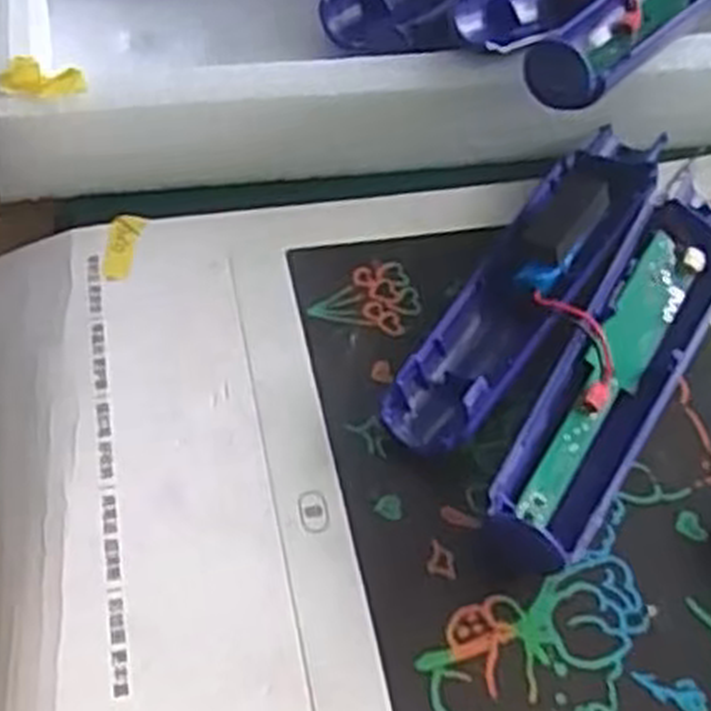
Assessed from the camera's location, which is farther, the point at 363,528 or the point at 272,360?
the point at 272,360

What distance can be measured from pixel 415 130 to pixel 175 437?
6.14 inches

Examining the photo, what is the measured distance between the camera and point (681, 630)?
0.30 meters

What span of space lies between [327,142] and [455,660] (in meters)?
0.20

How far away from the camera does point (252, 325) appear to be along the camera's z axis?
0.35 metres

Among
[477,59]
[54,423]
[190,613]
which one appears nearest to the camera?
[190,613]

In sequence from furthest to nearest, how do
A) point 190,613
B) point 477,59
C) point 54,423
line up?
1. point 477,59
2. point 54,423
3. point 190,613

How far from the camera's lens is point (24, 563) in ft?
0.98

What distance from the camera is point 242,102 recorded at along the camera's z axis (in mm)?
359

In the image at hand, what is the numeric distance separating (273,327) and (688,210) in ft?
0.53

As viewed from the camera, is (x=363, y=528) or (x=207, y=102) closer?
(x=363, y=528)

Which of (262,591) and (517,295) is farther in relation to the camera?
(517,295)

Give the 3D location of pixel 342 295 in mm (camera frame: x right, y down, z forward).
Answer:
(-5, -22, 364)

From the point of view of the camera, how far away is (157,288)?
0.35 m

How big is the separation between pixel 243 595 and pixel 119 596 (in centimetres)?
3.6

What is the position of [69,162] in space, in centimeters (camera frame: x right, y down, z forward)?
(-10.8, -7.3, 36.6)

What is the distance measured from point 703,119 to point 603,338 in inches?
5.37

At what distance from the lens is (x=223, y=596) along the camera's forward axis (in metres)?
0.29

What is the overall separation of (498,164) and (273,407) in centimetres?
14.9

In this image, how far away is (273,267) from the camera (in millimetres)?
370

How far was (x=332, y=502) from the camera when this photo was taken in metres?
0.32

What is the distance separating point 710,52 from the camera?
0.40m

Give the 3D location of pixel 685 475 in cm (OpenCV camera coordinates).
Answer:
(10.6, 3.8, 33.2)
